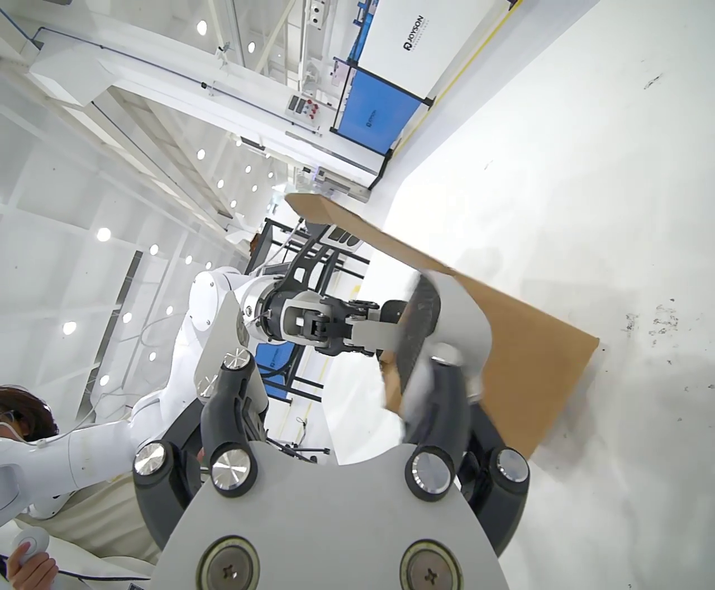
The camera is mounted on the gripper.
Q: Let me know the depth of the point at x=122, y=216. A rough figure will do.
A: About 374 centimetres.
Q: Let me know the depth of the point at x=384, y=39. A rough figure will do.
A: About 265 centimetres.
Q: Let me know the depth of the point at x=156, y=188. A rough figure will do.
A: About 409 centimetres.
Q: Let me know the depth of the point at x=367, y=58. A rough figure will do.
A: About 288 centimetres.
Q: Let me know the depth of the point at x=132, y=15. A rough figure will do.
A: About 268 centimetres.
